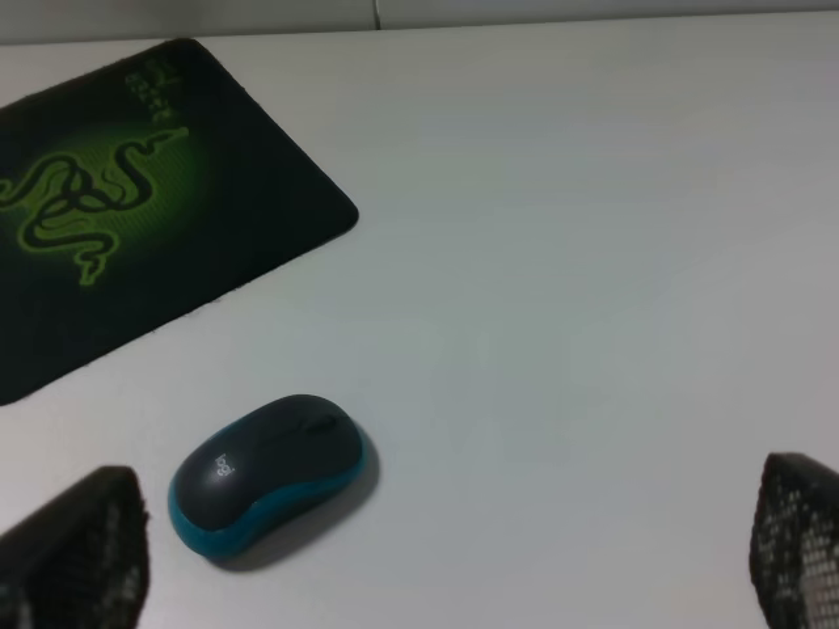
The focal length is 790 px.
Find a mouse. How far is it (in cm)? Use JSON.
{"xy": [292, 452], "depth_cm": 37.8}
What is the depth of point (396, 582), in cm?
37.0
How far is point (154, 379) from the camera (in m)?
0.45
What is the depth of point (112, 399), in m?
0.45
